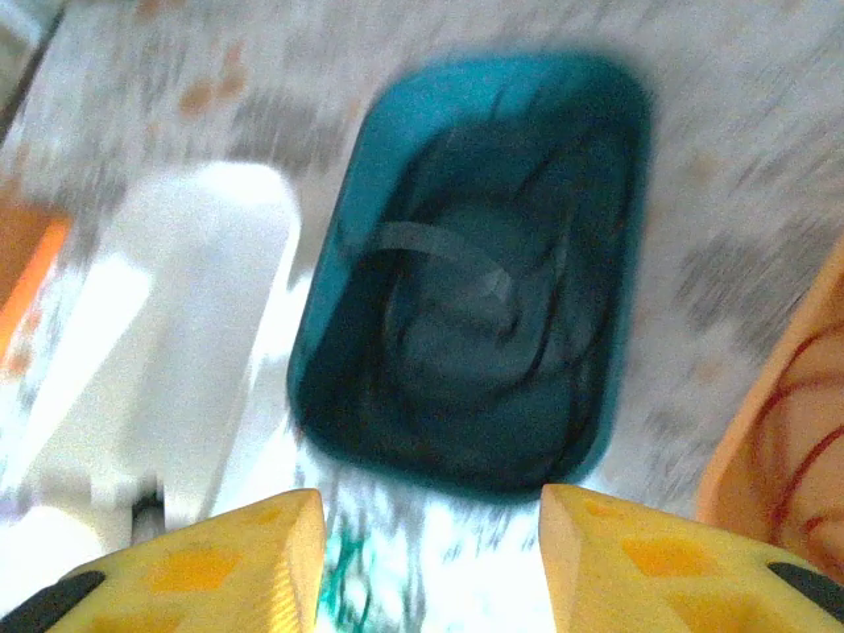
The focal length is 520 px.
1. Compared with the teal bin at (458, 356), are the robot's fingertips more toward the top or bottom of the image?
bottom
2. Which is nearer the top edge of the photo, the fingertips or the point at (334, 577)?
the fingertips
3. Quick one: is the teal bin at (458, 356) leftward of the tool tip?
no
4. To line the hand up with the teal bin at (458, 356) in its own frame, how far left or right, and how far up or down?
right 2.0 cm, then down 8.1 cm
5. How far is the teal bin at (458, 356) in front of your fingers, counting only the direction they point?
20.0 cm
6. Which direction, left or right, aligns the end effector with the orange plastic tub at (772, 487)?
right
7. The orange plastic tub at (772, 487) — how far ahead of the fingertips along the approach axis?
10.9 cm
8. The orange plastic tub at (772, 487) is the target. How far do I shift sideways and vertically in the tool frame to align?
right 16.0 cm, then down 10.0 cm
